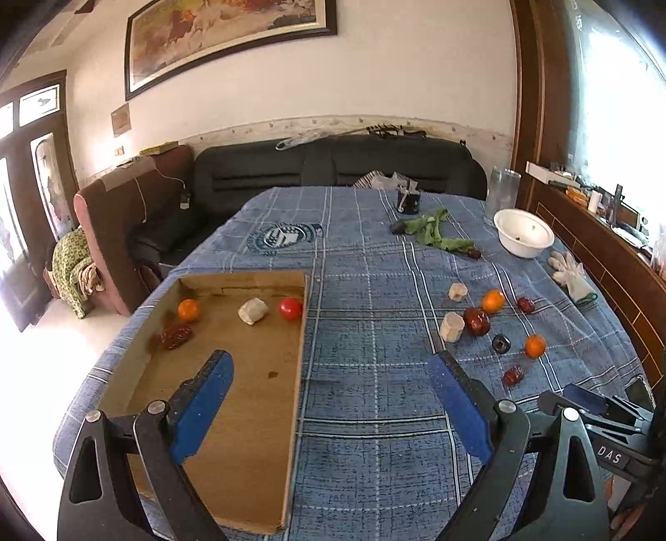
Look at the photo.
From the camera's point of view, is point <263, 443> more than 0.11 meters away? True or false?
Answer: true
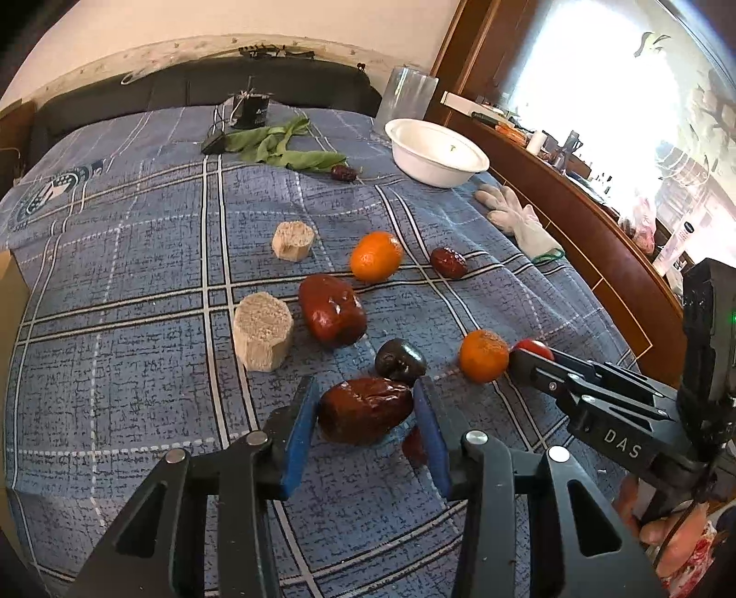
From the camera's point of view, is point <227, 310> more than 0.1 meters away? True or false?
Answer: true
